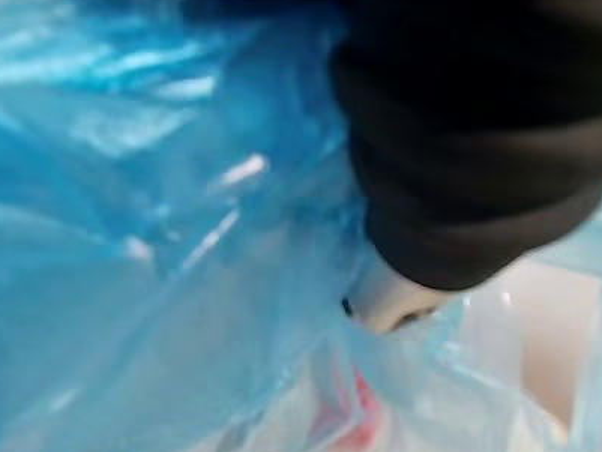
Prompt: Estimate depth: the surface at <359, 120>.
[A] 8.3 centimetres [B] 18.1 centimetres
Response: [A] 8.3 centimetres

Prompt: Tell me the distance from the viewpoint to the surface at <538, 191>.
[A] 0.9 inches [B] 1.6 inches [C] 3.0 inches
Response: [C] 3.0 inches

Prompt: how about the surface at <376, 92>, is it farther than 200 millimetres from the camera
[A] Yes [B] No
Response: [B] No

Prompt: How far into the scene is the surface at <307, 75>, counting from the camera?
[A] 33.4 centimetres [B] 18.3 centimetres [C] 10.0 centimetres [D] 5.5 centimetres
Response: [C] 10.0 centimetres

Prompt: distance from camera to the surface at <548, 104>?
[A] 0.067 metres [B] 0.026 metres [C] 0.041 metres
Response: [A] 0.067 metres

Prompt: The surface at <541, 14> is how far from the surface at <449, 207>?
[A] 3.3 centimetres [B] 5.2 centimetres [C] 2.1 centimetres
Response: [A] 3.3 centimetres

